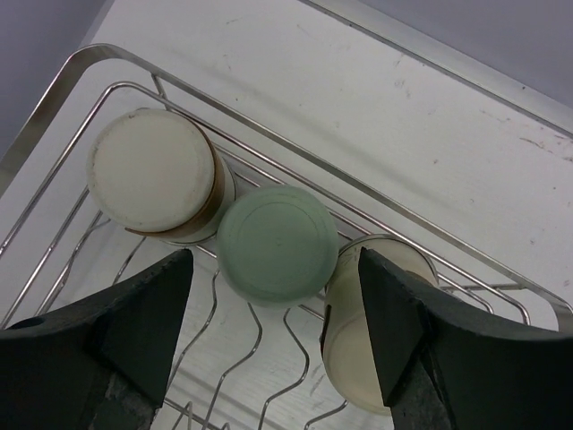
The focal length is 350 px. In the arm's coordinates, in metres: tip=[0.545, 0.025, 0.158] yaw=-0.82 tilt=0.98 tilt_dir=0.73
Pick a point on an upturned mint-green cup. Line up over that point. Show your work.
Upturned mint-green cup: at (277, 244)
Spot straight below the gripper: (273, 275)
Error right in the image ≈ 0.002 m
Error up in the image ≈ 0.014 m
Image right, in the arm's axes = (cos(yaw), sin(yaw)) = (cos(-0.82), sin(-0.82)) = (0.682, -0.731)
Image up, in the arm's axes = (-sin(yaw), cos(yaw)) = (0.731, 0.682)
Move = error right × image right + error up × image up = 0.002 × (0.682, -0.731) + 0.014 × (0.731, 0.682) = (0.012, 0.008) m
New position = tip + move = (0.545, 0.025) + (0.012, 0.008) = (0.557, 0.033) m
Length of the move = √(0.012² + 0.008²) = 0.014 m
Lined up before the move (within 0.02 m)? 0.014 < 0.02, so yes
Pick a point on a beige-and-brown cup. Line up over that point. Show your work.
Beige-and-brown cup: at (153, 175)
Spot straight below the gripper: (273, 275)
Error right in the image ≈ -0.061 m
Error up in the image ≈ 0.049 m
Image right, in the arm's axes = (cos(yaw), sin(yaw)) = (cos(-0.82), sin(-0.82)) = (0.682, -0.731)
Image up, in the arm's axes = (-sin(yaw), cos(yaw)) = (0.731, 0.682)
Move = error right × image right + error up × image up = -0.061 × (0.682, -0.731) + 0.049 × (0.731, 0.682) = (-0.006, 0.078) m
New position = tip + move = (0.545, 0.025) + (-0.006, 0.078) = (0.539, 0.103) m
Length of the move = √((-0.006)² + 0.078²) = 0.078 m
Lined up before the move (within 0.02 m)? 0.078 ≥ 0.02, so no
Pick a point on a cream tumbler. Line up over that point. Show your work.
Cream tumbler: at (349, 354)
Spot straight below the gripper: (273, 275)
Error right in the image ≈ 0.037 m
Error up in the image ≈ -0.038 m
Image right, in the arm's axes = (cos(yaw), sin(yaw)) = (cos(-0.82), sin(-0.82)) = (0.682, -0.731)
Image up, in the arm's axes = (-sin(yaw), cos(yaw)) = (0.731, 0.682)
Move = error right × image right + error up × image up = 0.037 × (0.682, -0.731) + (-0.038) × (0.731, 0.682) = (-0.003, -0.053) m
New position = tip + move = (0.545, 0.025) + (-0.003, -0.053) = (0.542, -0.028) m
Length of the move = √((-0.003)² + (-0.053)²) = 0.053 m
Lined up before the move (within 0.02 m)? 0.053 ≥ 0.02, so no
